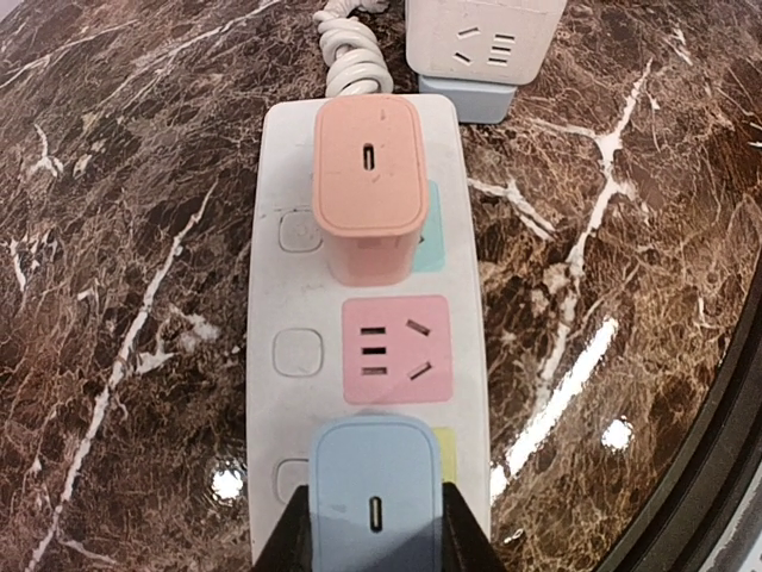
5.7 cm wide hole, the pink charger plug at (369, 179) pass or not
Yes

Is the bare pink socket at (397, 349)'s width under 2 cm?
No

Determine whether the white cube at (482, 42) or the light-blue charger plug at (379, 489) is closer to the camera.
The light-blue charger plug

Identify whichever of the pink charger plug at (369, 179) and the white power strip at (274, 310) lies farther from the camera.
The white power strip

Work out how far the bare pink socket at (397, 349) is from the camera's viewpoint. Round it.
12 cm

